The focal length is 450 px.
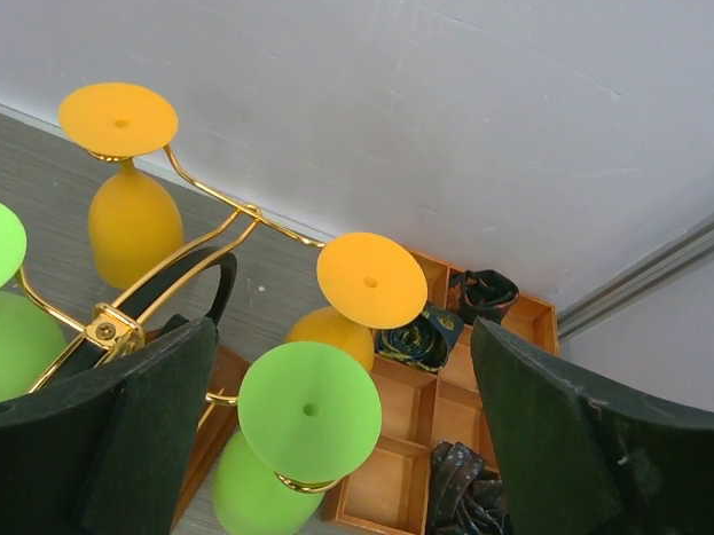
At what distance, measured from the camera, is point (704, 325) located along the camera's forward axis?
485mm

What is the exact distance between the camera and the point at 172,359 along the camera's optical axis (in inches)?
4.44

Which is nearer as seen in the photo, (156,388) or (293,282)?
(156,388)

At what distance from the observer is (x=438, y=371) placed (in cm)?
52.4

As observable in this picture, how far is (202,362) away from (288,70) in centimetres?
41.4

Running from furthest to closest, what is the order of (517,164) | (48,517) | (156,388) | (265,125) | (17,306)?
1. (265,125)
2. (517,164)
3. (17,306)
4. (156,388)
5. (48,517)

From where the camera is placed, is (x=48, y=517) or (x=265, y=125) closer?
(x=48, y=517)

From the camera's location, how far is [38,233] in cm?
50.4

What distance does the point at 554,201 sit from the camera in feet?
1.74

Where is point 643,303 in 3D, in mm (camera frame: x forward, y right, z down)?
(575, 365, 45)

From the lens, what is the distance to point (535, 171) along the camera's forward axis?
50.4 centimetres

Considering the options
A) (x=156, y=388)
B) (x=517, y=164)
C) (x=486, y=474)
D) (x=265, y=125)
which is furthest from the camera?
(x=265, y=125)

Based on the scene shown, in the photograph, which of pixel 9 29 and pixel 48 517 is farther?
pixel 9 29

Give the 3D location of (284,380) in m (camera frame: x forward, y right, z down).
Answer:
(0.236, -0.038, 0.060)

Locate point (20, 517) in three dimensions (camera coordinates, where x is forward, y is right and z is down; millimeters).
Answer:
(63, -49, 36)

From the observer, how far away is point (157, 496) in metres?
0.10

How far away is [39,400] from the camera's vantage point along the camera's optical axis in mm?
78

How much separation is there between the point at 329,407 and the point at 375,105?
13.86 inches

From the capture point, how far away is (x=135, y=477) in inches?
3.66

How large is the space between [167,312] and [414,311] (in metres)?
0.33

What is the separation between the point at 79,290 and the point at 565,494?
529mm

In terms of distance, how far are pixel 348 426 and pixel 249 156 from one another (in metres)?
0.43

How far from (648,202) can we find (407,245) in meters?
0.29
